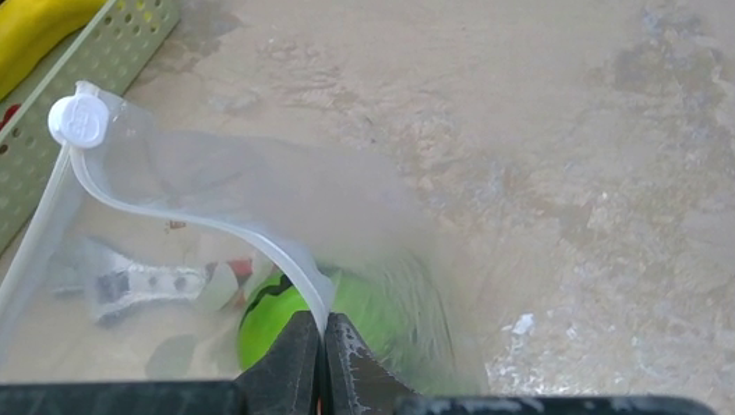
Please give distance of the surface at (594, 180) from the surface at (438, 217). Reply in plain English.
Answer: Between the surface at (594, 180) and the surface at (438, 217), the distance is 4.4 inches.
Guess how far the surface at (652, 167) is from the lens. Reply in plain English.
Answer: The depth of the surface at (652, 167) is 17.0 inches.
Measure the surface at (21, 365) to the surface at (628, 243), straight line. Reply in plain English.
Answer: The surface at (628, 243) lies at a distance from the surface at (21, 365) of about 16.8 inches.
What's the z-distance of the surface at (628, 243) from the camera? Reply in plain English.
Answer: Seen from the camera, the surface at (628, 243) lies at a depth of 16.3 inches.
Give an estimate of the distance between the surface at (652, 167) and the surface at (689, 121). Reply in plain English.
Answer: Going straight from the surface at (652, 167) to the surface at (689, 121) covers 1.9 inches.
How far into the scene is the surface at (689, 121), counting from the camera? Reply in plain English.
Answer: The camera depth at the surface at (689, 121) is 17.3 inches.
